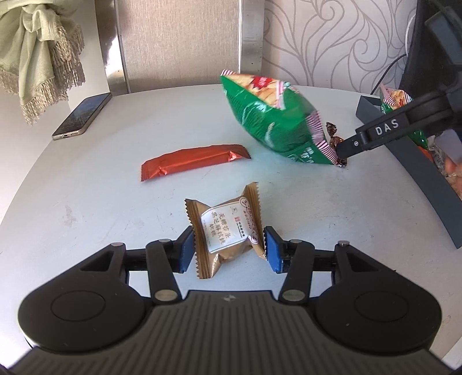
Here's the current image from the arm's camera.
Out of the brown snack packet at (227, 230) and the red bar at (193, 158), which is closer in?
the brown snack packet
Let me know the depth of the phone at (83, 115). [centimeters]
33 centimeters
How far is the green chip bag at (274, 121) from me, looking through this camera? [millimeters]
185 millimeters
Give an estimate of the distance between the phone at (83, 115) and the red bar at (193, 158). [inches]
11 inches
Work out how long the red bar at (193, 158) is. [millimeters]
120 millimeters
